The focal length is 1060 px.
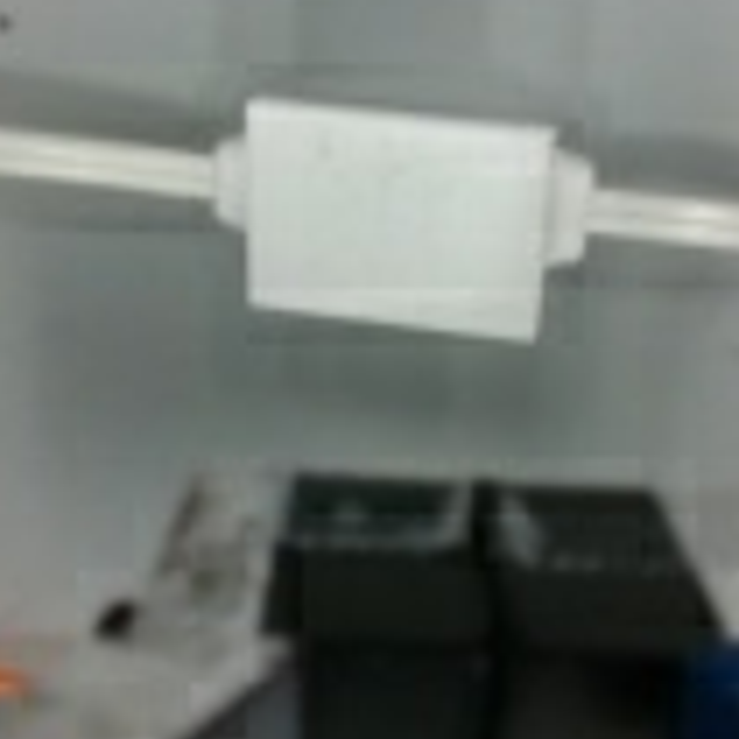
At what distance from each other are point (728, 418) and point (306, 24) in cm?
9.8

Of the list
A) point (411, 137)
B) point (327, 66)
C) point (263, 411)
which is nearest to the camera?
point (411, 137)

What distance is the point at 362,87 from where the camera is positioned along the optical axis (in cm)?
17.0

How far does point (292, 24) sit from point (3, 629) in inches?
4.99

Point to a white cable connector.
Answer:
(397, 214)

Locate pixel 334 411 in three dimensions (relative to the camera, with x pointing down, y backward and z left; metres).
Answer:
(0.008, -0.192, 0.006)

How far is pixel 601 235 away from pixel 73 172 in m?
0.085

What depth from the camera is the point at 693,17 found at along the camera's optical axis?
0.164m

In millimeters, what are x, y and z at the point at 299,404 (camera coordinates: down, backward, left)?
(6, -192, 13)

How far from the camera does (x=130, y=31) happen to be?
16.9cm

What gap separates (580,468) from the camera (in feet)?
0.634

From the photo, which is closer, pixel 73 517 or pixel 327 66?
pixel 327 66

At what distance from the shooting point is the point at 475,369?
188 millimetres

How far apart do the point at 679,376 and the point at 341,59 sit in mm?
79

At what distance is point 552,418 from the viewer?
0.190m

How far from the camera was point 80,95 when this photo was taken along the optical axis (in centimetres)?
17.3

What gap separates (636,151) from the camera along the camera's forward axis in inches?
6.74

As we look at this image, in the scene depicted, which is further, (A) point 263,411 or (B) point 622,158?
(A) point 263,411
